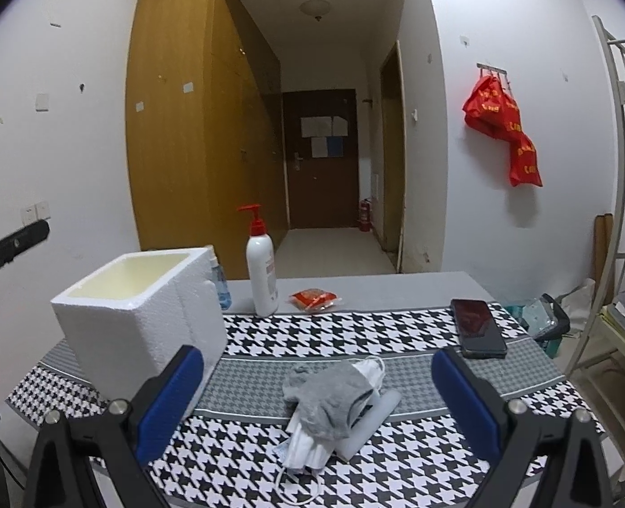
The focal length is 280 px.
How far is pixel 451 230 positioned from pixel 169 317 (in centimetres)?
139.3

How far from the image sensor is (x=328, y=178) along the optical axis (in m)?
3.86

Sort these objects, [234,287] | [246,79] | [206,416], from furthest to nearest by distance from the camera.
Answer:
1. [246,79]
2. [234,287]
3. [206,416]

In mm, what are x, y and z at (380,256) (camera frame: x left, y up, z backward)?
(-726, -28, -2885)

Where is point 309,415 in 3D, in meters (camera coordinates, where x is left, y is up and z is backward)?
(0.003, -0.142, -0.214)

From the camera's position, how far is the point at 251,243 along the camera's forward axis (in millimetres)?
459

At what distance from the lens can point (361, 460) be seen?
21.6cm

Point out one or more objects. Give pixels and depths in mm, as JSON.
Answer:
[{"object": "face mask", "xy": [311, 444], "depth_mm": 202}, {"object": "grey sock", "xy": [327, 396], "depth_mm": 230}]

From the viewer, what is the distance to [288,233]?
12.720ft

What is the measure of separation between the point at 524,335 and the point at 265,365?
1.428 ft

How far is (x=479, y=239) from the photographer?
51.83 inches

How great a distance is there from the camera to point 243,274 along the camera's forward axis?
2.04 m

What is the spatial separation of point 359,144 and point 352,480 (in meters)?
3.94

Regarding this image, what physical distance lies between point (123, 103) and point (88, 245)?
922mm

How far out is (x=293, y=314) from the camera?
499 mm

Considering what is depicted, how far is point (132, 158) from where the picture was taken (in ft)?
4.57

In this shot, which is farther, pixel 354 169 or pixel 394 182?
pixel 354 169

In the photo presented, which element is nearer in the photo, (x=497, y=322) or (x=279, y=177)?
(x=497, y=322)
